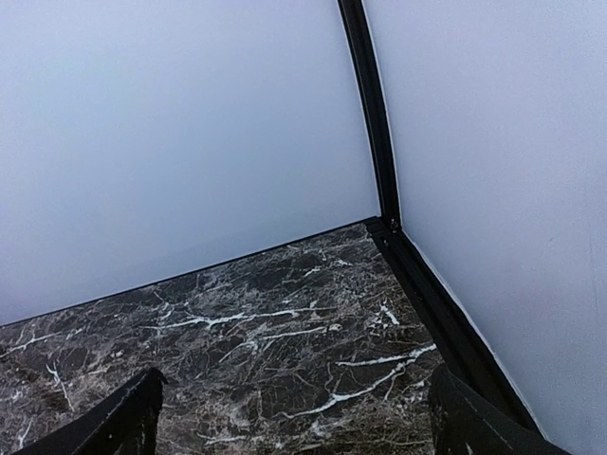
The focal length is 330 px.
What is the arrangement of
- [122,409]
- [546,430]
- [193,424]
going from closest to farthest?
1. [122,409]
2. [546,430]
3. [193,424]

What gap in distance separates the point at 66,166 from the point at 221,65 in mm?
337

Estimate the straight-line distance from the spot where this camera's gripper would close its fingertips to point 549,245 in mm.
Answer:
233

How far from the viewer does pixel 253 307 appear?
0.472m

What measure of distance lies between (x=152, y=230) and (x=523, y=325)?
59.6 cm

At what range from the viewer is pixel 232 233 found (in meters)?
0.601

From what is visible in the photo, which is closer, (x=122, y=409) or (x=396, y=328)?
(x=122, y=409)

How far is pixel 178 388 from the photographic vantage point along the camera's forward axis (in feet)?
1.216

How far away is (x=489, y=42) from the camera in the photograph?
0.196 metres

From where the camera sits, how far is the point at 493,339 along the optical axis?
0.325m

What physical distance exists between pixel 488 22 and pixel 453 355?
335 millimetres

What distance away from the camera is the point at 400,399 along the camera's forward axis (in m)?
0.290

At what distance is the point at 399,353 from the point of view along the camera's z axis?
1.114ft

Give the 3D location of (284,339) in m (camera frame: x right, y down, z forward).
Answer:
(-0.014, 0.145, 0.406)

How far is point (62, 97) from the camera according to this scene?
432 millimetres

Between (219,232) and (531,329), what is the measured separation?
51.8 cm

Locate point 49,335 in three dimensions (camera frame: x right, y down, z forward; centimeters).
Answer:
(-52.3, 22.8, 53.1)

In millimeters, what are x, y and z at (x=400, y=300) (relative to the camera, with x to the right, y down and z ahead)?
(139, 95, 405)

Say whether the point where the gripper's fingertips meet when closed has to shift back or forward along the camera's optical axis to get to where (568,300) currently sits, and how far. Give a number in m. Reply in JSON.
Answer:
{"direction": "forward", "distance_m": 0.094}

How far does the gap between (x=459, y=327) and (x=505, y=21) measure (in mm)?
343

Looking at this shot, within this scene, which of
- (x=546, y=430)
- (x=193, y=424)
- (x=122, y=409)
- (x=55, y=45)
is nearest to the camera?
(x=122, y=409)

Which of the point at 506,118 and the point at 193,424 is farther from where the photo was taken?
the point at 193,424

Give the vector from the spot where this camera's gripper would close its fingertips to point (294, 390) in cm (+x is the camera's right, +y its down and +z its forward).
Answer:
(-0.1, 13.1, 24.3)

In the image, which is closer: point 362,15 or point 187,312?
point 362,15

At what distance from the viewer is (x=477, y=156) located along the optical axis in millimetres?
281

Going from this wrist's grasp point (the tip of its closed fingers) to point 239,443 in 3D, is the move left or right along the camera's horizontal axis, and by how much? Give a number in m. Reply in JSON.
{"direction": "left", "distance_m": 0.059}

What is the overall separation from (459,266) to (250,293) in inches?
12.30
